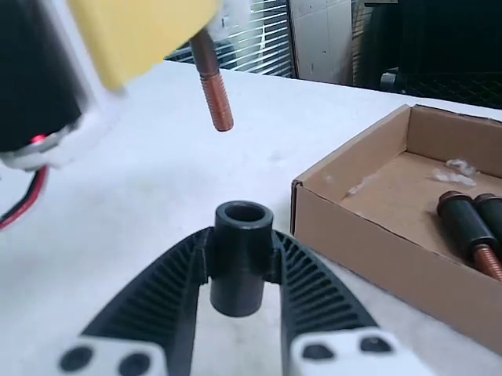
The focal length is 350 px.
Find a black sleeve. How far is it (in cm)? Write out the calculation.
Location: (239, 251)
Opposite edges: (233, 316), (246, 200)
Apparent size = sqrt((246 - 233)^2 + (316 - 200)^2) = 117 px
Physical size: about 4.4 cm
Distance from the camera = focal length * physical size / apparent size = 350 * 4.4 / 117 = 13.2 cm
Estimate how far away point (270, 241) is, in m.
0.127
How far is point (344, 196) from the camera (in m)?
0.242
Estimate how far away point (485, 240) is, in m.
0.188
